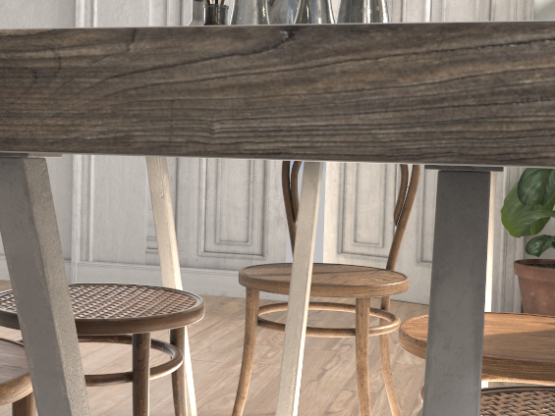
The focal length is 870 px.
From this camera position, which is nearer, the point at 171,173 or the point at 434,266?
the point at 434,266

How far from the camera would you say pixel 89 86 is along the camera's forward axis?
20 centimetres

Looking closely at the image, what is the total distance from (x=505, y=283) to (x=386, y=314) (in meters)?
2.09

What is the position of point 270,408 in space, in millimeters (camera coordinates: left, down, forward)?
(21, 596, 2590)

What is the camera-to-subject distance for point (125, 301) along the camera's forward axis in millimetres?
1775

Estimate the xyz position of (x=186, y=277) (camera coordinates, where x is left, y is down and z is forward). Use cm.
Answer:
(49, 37, 464)

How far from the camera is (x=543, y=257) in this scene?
422cm

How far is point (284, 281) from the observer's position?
211 cm

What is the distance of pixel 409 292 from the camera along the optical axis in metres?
4.59

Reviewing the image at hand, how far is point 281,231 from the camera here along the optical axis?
4553 mm

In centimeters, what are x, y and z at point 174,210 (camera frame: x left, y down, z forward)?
(56, 1, 471)

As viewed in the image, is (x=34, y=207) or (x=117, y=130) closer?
(x=117, y=130)

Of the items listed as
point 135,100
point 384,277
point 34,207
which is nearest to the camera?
point 135,100

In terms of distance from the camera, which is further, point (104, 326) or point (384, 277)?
point (384, 277)

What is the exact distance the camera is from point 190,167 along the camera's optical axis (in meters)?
4.66

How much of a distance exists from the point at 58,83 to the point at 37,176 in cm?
56

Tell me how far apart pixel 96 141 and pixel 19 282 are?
2.00 feet

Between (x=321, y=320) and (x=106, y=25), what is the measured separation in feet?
6.62

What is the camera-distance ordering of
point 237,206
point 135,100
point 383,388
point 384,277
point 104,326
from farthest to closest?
point 237,206 → point 383,388 → point 384,277 → point 104,326 → point 135,100

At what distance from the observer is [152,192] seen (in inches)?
80.5

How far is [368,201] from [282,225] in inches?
20.6

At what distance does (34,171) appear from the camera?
29.1 inches

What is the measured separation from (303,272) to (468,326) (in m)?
1.24
